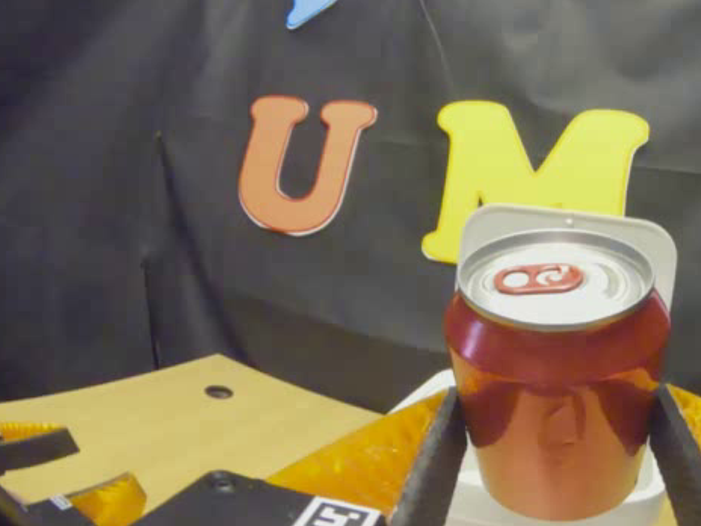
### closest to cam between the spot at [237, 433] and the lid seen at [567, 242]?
The lid seen at [567, 242].

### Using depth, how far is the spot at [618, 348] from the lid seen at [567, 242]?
Approx. 4.0 centimeters.

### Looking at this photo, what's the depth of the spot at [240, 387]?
Approx. 97.6 centimeters.

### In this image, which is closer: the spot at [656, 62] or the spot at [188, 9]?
The spot at [656, 62].

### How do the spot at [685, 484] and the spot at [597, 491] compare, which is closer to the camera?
The spot at [685, 484].

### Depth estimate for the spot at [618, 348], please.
Approx. 10.0 centimeters.

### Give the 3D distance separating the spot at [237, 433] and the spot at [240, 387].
Approx. 18.9 centimeters.

